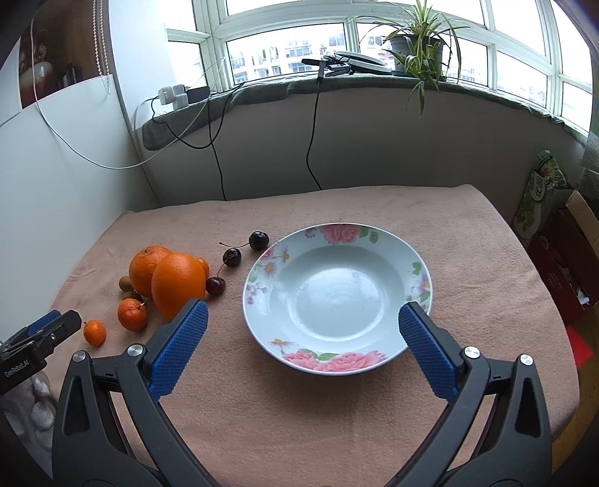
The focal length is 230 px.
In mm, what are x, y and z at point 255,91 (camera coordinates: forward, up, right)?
(417, 312, -99)

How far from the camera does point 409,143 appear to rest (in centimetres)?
45.5

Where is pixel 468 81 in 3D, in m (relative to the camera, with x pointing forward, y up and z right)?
(0.860, 0.926, 0.993)

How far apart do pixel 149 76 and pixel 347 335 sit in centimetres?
86.5

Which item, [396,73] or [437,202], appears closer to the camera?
[437,202]

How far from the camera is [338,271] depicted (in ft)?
0.84

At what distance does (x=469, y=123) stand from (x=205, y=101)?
2.070 feet

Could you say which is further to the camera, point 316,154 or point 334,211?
point 316,154

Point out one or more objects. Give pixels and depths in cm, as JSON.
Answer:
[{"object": "empty flowered plate", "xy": [337, 360], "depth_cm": 15.9}]

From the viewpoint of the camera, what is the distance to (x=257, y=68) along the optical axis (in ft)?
3.33

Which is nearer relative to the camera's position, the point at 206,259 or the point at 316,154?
the point at 206,259

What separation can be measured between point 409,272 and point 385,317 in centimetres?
5.2

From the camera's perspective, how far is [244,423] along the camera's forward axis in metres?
0.14

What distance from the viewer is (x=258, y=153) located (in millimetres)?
501

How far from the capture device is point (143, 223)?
1.380ft

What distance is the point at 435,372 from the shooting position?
0.211 ft

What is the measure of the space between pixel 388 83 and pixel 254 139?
12.71 inches

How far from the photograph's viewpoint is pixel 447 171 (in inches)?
19.00
